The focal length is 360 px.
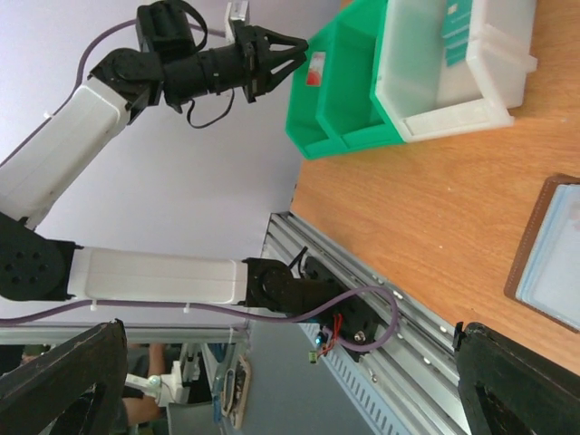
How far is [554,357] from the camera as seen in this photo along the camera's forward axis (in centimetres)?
26.2

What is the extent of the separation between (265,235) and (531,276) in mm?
588

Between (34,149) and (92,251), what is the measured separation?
0.12m

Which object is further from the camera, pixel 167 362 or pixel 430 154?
pixel 167 362

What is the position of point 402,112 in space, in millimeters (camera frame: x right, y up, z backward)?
(122, 108, -377)

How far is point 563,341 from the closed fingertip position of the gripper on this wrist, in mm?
265

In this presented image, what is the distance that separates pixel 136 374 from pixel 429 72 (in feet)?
4.94

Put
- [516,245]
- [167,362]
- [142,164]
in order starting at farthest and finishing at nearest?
[167,362]
[142,164]
[516,245]

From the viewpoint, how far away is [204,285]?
1.395 ft

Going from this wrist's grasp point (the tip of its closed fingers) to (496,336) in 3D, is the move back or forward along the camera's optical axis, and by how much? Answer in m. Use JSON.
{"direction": "back", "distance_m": 0.017}

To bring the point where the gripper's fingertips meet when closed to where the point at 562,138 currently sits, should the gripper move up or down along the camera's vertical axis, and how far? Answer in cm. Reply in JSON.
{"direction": "up", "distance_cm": 9.4}

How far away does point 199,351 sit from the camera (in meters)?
1.27

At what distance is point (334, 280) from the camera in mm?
524

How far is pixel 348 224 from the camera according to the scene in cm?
53.0

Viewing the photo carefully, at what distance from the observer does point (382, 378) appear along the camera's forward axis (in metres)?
0.41

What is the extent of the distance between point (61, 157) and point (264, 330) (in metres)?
0.52

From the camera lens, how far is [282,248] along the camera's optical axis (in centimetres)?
72.4

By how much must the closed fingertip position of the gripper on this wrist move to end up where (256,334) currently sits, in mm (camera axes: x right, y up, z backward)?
(-68, -229, -685)

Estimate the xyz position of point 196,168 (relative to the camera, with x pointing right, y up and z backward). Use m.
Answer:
(-0.181, 0.093, -0.706)

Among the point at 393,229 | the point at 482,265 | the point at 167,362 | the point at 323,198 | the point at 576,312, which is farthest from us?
the point at 167,362

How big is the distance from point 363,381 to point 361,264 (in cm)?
14.8

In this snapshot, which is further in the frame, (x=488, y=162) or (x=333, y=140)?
(x=333, y=140)

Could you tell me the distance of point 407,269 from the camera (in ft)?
1.34

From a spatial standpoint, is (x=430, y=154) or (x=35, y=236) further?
(x=430, y=154)

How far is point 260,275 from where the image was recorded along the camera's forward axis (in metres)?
0.45

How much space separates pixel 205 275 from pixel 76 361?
35.9 centimetres

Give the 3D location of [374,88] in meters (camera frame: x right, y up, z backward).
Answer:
(0.092, 0.133, -0.374)
